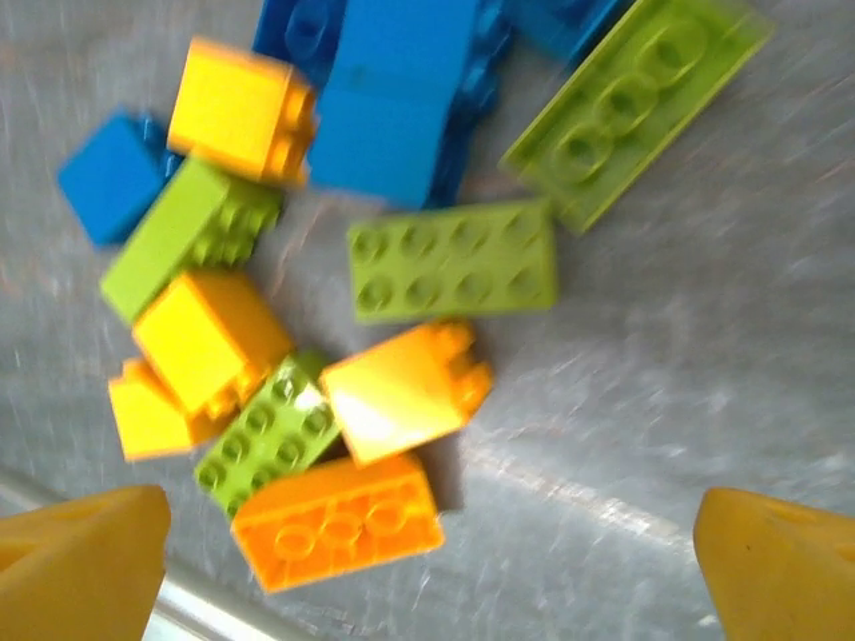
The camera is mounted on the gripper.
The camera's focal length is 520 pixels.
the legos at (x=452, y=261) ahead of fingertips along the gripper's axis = 3.2 inches
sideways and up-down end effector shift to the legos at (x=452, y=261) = 0.2 inches to the right, 0.7 inches up
